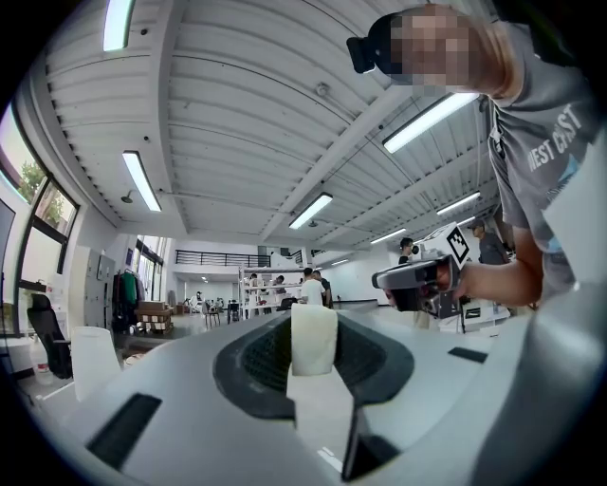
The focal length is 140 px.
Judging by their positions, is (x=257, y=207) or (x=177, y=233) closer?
(x=257, y=207)

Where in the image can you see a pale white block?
(312, 339)

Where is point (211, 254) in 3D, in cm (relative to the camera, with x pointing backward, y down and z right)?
(-584.2, 60.0, -433.0)

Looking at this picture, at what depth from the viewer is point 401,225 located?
4.43 metres

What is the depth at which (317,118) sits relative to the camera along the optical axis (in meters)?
1.24

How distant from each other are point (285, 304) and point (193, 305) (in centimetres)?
582.8

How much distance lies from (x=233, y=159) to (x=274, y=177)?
25.52 inches

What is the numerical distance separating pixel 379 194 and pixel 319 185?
53.70 inches

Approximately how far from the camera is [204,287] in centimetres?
618.8

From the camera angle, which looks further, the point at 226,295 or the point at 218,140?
the point at 226,295

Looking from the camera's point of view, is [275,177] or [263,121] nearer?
[263,121]

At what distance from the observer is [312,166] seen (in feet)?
6.29

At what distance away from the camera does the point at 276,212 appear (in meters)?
2.68

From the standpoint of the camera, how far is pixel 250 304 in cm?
291.3

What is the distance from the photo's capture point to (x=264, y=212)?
114.29 inches

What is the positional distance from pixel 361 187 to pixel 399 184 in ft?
2.68

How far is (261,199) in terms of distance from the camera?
2.52 meters

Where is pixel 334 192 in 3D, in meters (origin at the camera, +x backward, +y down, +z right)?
(-2.564, -0.924, 0.511)
